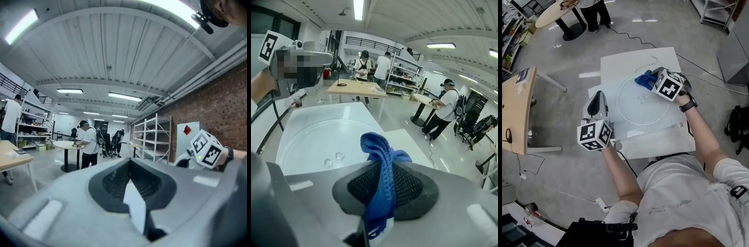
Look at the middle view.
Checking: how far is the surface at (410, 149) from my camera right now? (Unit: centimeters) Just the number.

51

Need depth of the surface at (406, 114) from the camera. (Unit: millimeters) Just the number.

2438

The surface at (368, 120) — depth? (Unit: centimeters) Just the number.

28

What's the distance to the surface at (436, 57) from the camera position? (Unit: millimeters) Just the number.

2488

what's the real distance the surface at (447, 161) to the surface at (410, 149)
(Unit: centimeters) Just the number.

168

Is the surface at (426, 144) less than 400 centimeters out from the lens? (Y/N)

Y.

